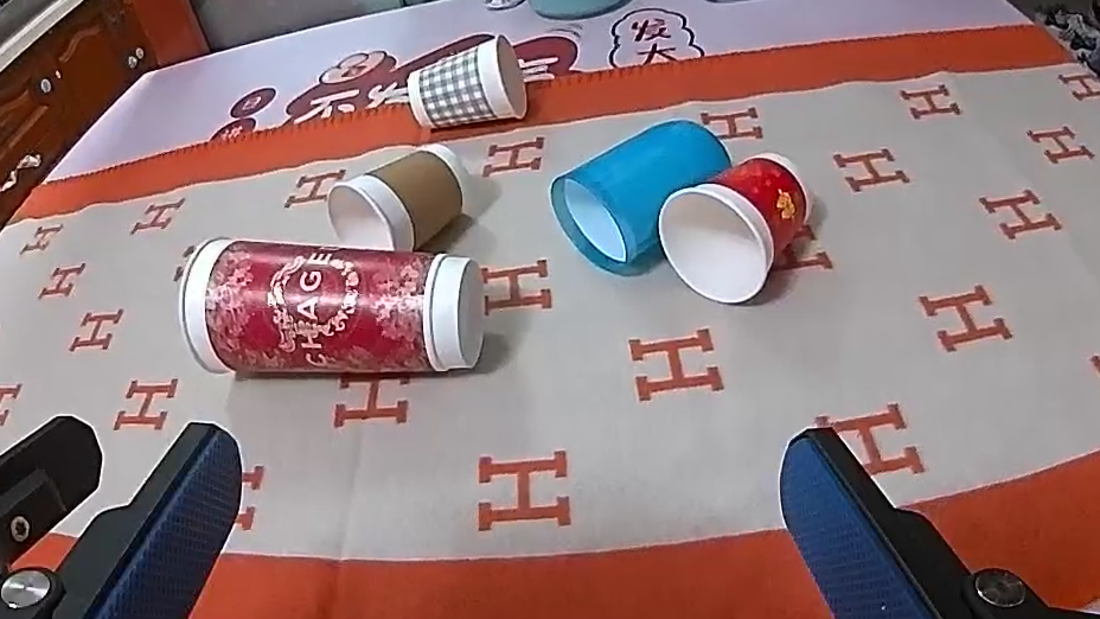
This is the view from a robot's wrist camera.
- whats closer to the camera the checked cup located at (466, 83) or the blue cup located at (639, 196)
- the blue cup
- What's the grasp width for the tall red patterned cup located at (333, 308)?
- 7.6 centimetres
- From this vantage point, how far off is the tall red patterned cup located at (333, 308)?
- 39.8 centimetres
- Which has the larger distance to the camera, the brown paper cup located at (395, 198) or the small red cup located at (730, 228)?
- the brown paper cup
